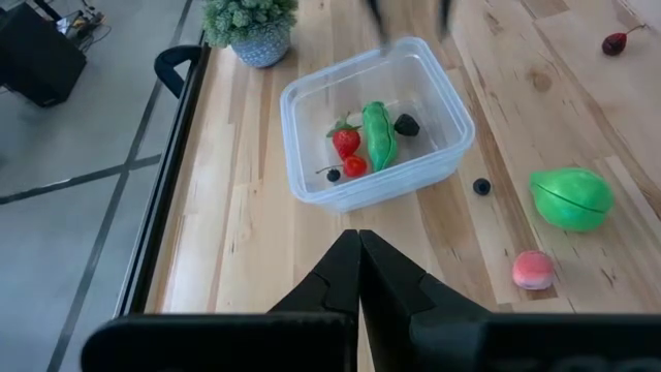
If a box is put right beside the green pod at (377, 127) on its left-hand side in the picture, is it horizontally closer to the red ball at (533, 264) than the green pod is?
No
To push the red ball off the nearer of the photo's left and right edges, which side of it do I poke, right or left?
Left
With image rows numbered from the top starting at zero, is the row number of the green pod larger than that of the red ball?
No
Moving straight from the camera at a steady speed, which of the red ball or the strawberry at (345, 134) would be reached later?
The strawberry
In a re-render with exponential distance fog, which would show weaker contrast, the red ball or the strawberry at (345, 134)?
The strawberry
